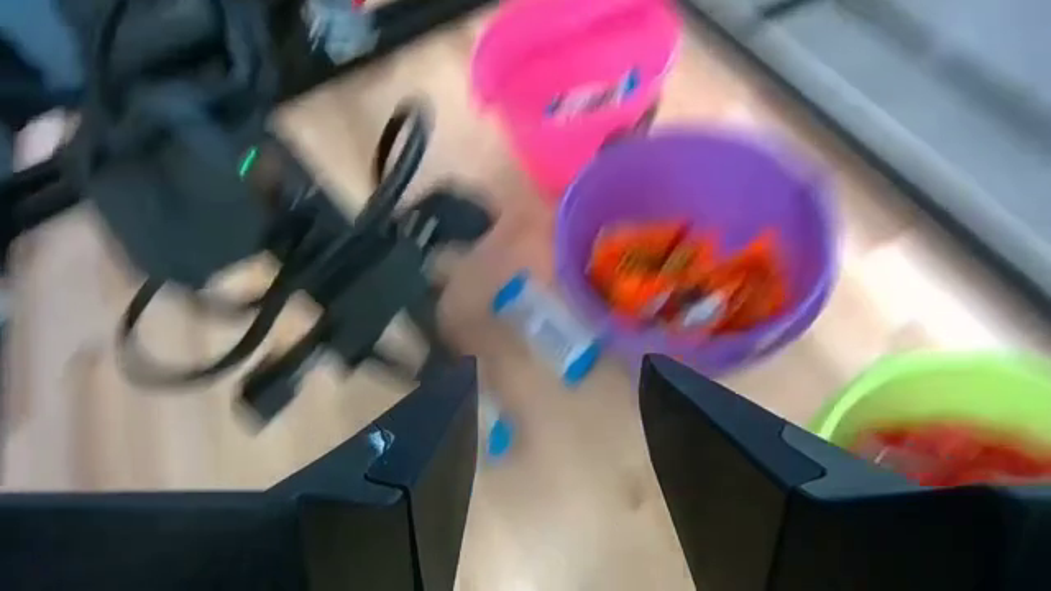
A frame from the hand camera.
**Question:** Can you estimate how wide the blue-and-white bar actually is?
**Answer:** Somewhere near 38mm.

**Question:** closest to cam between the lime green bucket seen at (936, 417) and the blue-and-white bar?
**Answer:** It's the lime green bucket.

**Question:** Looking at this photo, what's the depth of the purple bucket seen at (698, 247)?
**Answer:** The depth is 369mm.

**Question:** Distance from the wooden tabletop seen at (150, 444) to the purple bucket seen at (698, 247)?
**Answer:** approx 443mm

